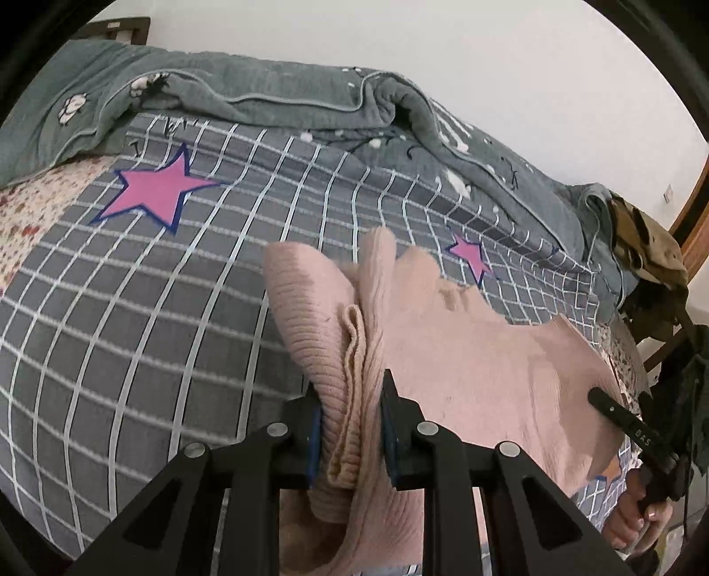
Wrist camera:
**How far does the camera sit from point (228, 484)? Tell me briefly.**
From the lens, point (228, 484) is about 6.1 centimetres away.

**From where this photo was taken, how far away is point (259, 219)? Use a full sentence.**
From where the picture was taken, point (259, 219) is about 28.1 centimetres away.

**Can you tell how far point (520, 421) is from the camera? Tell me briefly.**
Point (520, 421) lies at roughly 18.7 centimetres from the camera.

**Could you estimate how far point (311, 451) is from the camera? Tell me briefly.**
Point (311, 451) sits 7.4 centimetres from the camera.

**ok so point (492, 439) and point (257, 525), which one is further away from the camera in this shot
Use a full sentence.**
In terms of distance to the camera, between point (492, 439) and point (257, 525) the larger belongs to point (492, 439).

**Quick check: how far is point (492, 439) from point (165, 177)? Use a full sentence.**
Point (165, 177) lies at a distance from point (492, 439) of about 45.1 centimetres.

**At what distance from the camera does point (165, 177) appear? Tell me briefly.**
Point (165, 177) appears at a camera distance of 26.4 centimetres.

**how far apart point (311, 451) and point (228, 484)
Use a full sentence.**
In the real scene, point (311, 451) and point (228, 484) are separated by 2.8 centimetres, point to point.

